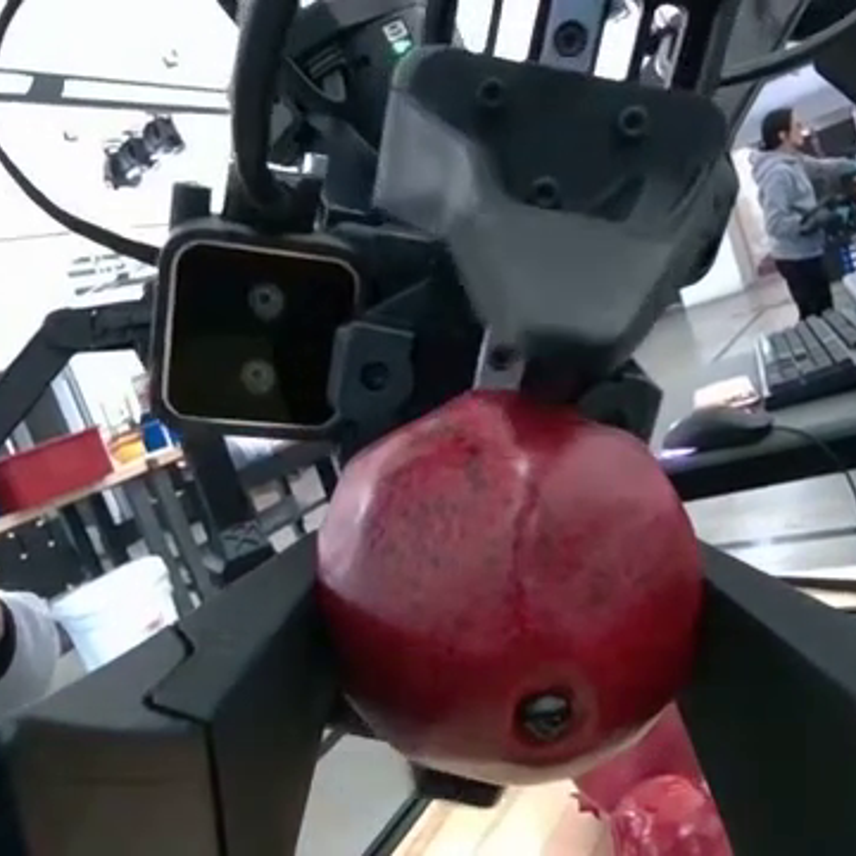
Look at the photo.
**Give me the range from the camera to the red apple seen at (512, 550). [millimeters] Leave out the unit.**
81

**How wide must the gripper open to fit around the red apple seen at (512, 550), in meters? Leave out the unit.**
0.043

